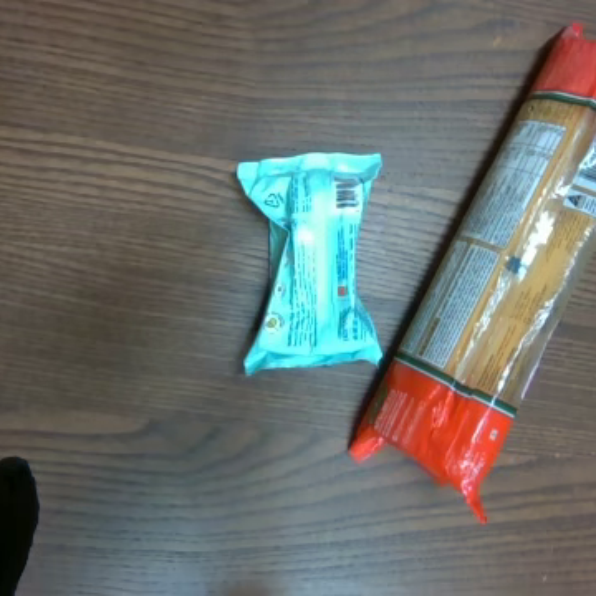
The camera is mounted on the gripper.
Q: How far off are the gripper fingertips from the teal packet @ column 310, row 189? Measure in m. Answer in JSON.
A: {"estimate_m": 0.228}
